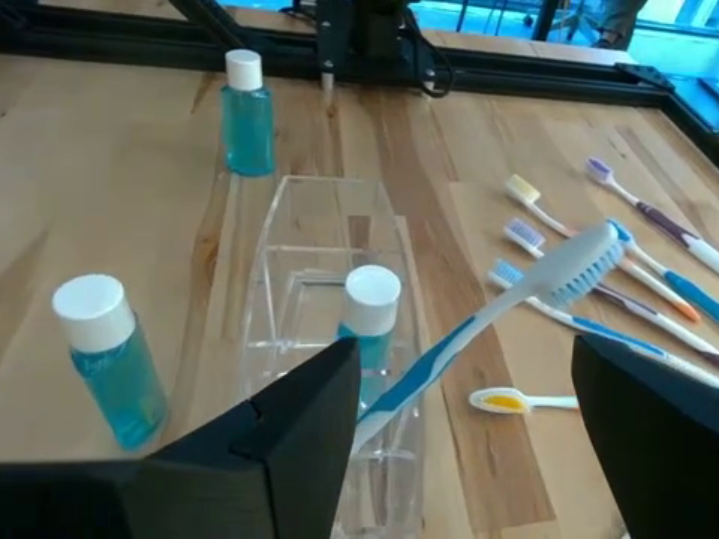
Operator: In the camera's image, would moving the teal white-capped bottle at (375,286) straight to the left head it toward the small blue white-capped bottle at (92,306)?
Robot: yes
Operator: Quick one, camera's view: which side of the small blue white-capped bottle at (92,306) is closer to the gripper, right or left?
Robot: right
